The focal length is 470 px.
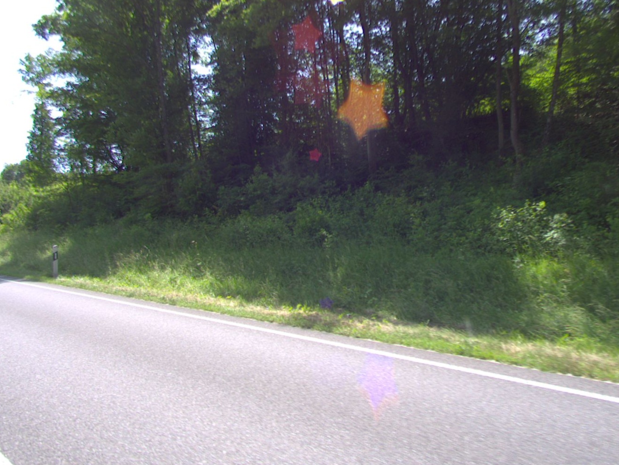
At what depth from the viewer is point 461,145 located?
2510 centimetres

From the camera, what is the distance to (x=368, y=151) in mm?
21856

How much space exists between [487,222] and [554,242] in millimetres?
1447

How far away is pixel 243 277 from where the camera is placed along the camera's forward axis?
13.7 metres

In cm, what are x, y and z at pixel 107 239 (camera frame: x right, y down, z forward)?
(-959, 30, 2227)

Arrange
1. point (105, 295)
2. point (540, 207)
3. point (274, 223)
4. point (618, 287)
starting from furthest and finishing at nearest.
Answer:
point (274, 223)
point (540, 207)
point (105, 295)
point (618, 287)

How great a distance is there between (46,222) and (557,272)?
107 feet

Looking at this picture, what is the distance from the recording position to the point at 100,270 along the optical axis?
1824 cm

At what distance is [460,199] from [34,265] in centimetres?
1801

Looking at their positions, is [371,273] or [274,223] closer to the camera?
[371,273]

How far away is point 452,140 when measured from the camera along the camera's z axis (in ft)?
77.6

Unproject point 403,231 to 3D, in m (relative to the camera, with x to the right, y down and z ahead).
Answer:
(2.77, -0.03, 13.64)

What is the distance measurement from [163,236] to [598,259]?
664 inches

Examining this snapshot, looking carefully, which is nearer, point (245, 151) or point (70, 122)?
point (245, 151)

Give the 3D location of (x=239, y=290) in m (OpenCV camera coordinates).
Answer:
(-1.71, 1.37, 11.42)

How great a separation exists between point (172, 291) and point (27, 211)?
40.4m

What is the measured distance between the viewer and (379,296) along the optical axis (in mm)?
9803

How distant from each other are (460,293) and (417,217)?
4.19m

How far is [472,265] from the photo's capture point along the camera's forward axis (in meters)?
10.2

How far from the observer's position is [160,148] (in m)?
30.1

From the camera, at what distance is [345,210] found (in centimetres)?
1711

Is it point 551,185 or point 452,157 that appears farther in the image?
point 452,157

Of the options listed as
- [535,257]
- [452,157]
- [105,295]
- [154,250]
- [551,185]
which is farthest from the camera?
[452,157]
